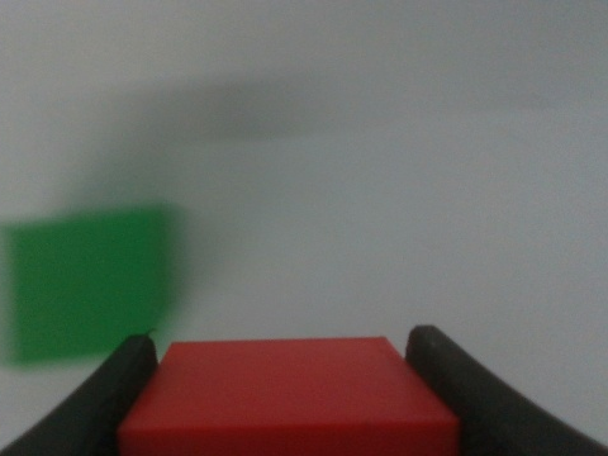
<question>How far from the camera would you say the spot at (105, 390) is (millimetres)? Format: JSON</question>
<answer>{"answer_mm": 91}</answer>
<question>Which of the spot at (500, 383) or the spot at (196, 304) is the shorter distance from the camera? Format: JSON</question>
<answer>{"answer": "spot at (500, 383)"}</answer>
<question>Using depth, how far is the spot at (196, 304) from the red cube seen at (288, 395) (millimetres)? Format: JSON</question>
<answer>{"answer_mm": 138}</answer>
<question>does the red cube seen at (288, 395) sit closer to the lens than the spot at (28, 309) does
Format: JSON</question>
<answer>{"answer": true}</answer>
<question>Estimate the distance from the camera to the spot at (305, 398). (Unit: millimetres) Format: JSON</question>
<answer>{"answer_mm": 108}</answer>
<question>The spot at (112, 246) and the spot at (134, 347): which is further from the camera? Format: JSON</question>
<answer>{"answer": "spot at (112, 246)"}</answer>
<question>How far is the spot at (112, 246) away from the spot at (105, 390) (millimetres)? Format: JSON</question>
<answer>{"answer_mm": 112}</answer>
